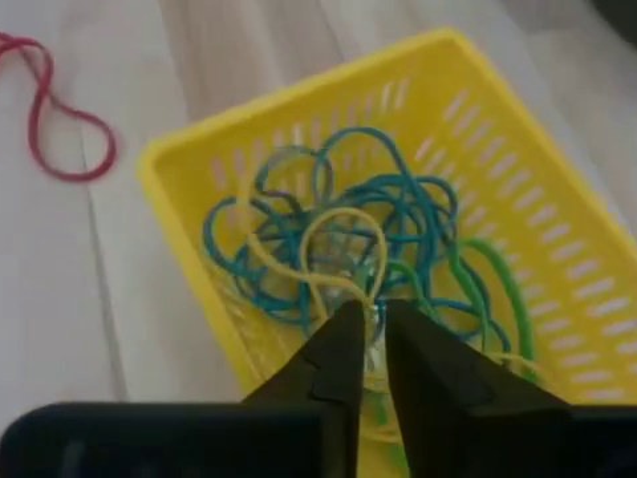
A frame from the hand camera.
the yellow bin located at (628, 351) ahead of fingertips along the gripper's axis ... 1.9 centimetres.
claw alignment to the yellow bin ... Right: 8.2 centimetres, then down: 2.4 centimetres.
